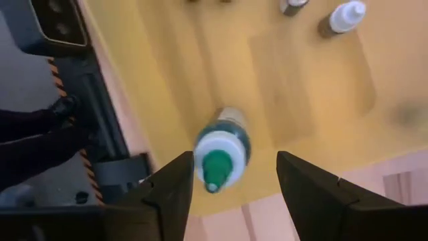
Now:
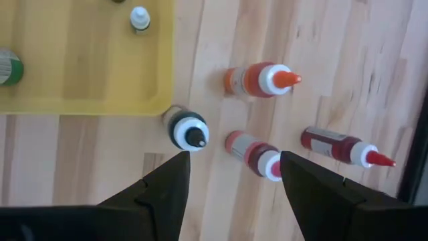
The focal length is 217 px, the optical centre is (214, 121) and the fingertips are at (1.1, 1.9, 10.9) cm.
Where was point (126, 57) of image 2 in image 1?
[324, 74]
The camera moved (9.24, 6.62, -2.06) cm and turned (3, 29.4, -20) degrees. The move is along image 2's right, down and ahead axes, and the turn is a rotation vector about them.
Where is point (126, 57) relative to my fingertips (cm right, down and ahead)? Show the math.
In image 1: (324, 74)
Lens distortion: small
Without the rotation = (324, 74) rotated by (-3, -29.4, 20) degrees = (212, 108)
Parallax in x = 212 - 126 = 86 px
Pixels from centre = 212 - 214 = -2 px
Depth = (focal length · move right - pixels from centre · move ahead) / parallax = (217 · 9.24 - (-2) · (-2.06)) / 86 = (2005.08 - 4.12) / 86 = 2000.96 / 86 = 23.3 cm
Right of the camera = (x - centre x) · depth / focal length = (126 - 214) · 23.3 / 217 = -9.4 cm
Down from the camera = (y - centre y) · depth / focal length = (57 - 121) · 23.3 / 217 = -6.9 cm
From the fingertips = (right, down, depth) - fingertips = (-9.4, -6.9, 23.3) - (1.1, 1.9, 10.9) = (-10.5, -8.8, 12.4) cm
Between the fingers? no
